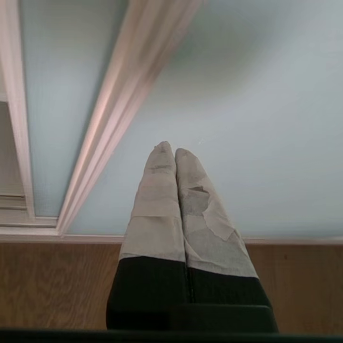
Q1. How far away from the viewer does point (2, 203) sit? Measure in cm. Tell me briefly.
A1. Point (2, 203) is at a depth of 74.2cm.

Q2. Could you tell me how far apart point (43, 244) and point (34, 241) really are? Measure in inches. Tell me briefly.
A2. Measured point to point, point (43, 244) and point (34, 241) are 1.4in apart.

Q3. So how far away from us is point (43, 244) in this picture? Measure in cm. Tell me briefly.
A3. Measured from the camera, point (43, 244) is 82.0cm away.

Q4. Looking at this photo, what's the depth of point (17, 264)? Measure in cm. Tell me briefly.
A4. The estimated depth of point (17, 264) from the camera is 77.7cm.

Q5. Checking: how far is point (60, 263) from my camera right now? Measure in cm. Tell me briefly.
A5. In this image, the depth of point (60, 263) is roughly 82.3cm.

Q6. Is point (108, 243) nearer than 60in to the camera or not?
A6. Yes.

